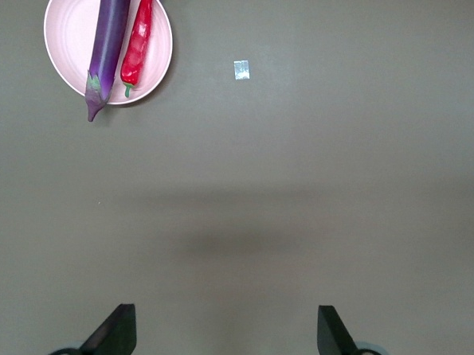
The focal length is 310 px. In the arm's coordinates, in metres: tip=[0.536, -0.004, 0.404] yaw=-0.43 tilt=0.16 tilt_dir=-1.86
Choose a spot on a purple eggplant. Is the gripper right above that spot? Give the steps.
Purple eggplant: pixel (103, 77)
Where the gripper would land: (236, 172)
Offset right in the picture ≈ -0.199 m
Offset up in the picture ≈ 0.163 m
Picture right, in the arm's axes = (cos(yaw), sin(yaw)) = (cos(-0.43), sin(-0.43)) = (0.909, -0.417)
Picture up, in the arm's axes = (-sin(yaw), cos(yaw)) = (0.417, 0.909)
Move = offset right × picture right + offset up × picture up = -0.199 × (0.909, -0.417) + 0.163 × (0.417, 0.909) = (-0.113, 0.231) m
Target = tip + move = (0.536, -0.004) + (-0.113, 0.231) = (0.423, 0.227) m
Distance to move = √((-0.113)² + 0.231²) = 0.257 m
Lined up (within 0.02 m)? 0.257 ≥ 0.02, so no
